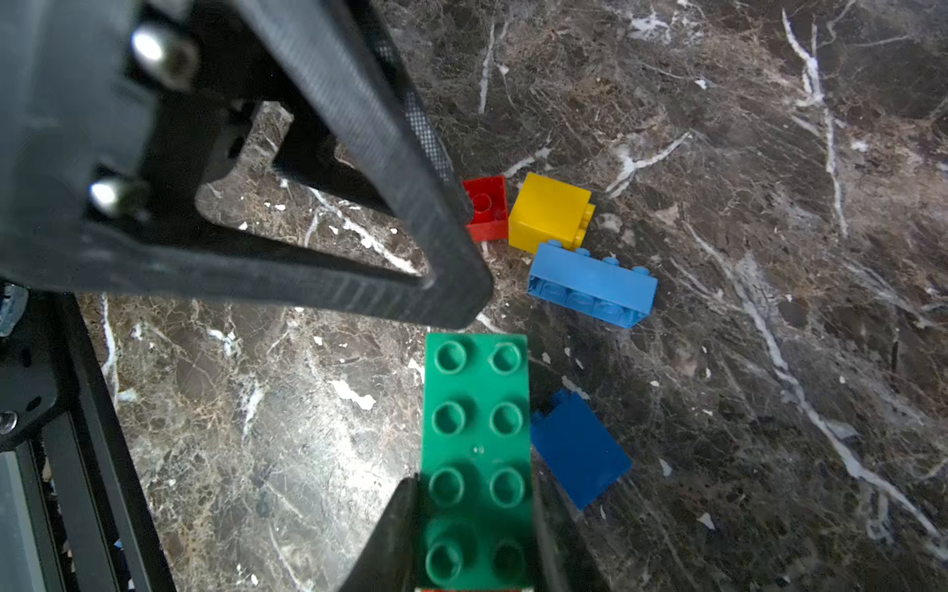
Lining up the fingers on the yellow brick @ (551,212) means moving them 4.5 cm to the right and 4.7 cm up.
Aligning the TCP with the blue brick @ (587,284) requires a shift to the right.
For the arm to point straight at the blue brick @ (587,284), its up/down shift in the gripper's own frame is 1.8 cm up.
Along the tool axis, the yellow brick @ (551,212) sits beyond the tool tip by 12.8 cm.
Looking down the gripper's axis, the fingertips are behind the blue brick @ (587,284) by 9.8 cm.
